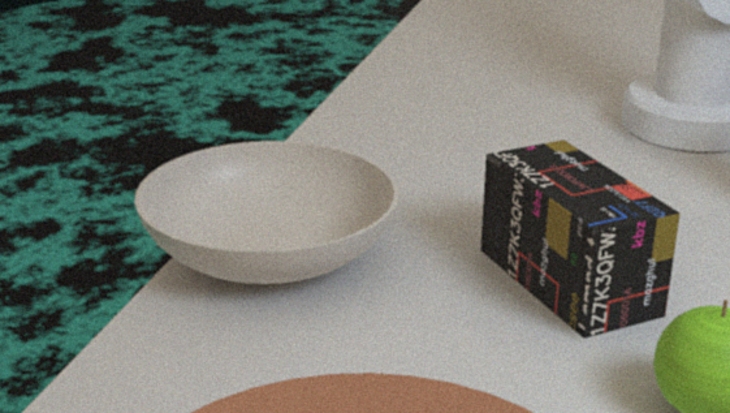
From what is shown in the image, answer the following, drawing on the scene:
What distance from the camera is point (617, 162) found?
1.006 meters

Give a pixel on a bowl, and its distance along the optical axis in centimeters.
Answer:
(267,210), 89.6 centimeters

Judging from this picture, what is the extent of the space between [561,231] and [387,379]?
16.3 centimetres

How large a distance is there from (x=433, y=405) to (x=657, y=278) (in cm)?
19.4

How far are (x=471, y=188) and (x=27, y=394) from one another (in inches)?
41.72

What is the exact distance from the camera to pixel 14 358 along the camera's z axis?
186.6 centimetres

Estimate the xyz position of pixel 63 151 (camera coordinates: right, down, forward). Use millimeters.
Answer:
(-668, -121, 2619)

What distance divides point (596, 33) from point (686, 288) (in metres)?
0.594

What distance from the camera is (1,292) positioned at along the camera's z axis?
2056mm

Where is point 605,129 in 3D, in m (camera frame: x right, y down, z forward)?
(0.222, -0.071, 1.074)

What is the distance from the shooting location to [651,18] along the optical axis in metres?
1.396

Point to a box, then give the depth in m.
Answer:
(578, 236), 0.731 m

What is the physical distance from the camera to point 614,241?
0.724 m

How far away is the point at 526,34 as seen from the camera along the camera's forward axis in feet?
4.376

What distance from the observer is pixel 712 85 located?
1.021 meters

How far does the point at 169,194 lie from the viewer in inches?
34.08
